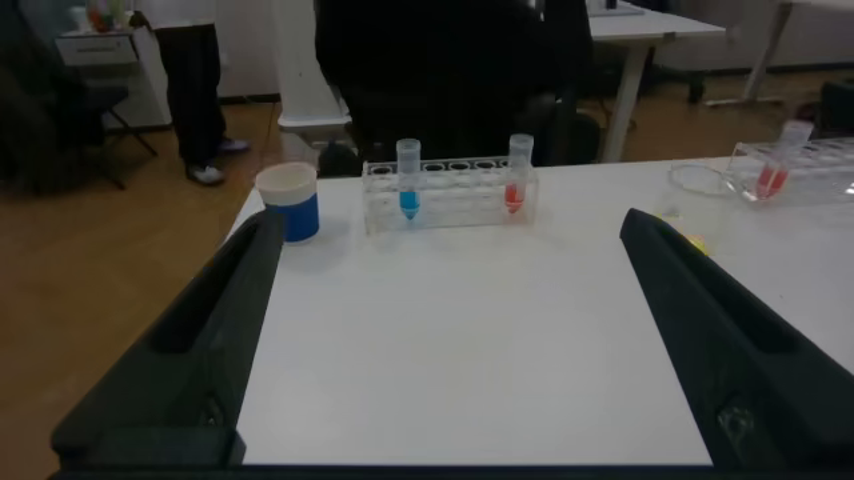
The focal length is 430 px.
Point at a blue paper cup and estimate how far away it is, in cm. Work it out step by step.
Position in the image: (286, 182)
Edges: (279, 164), (314, 235)
Size in pixels = sqrt((314 - 279)^2 + (235 - 164)^2) = 79 px
True size: about 10.6 cm
Depth = focal length * true size / size in pixels = 430 * 10.6 / 79 = 57.7 cm
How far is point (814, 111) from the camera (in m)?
2.67
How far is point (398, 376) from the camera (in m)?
0.41
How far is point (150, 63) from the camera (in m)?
2.67
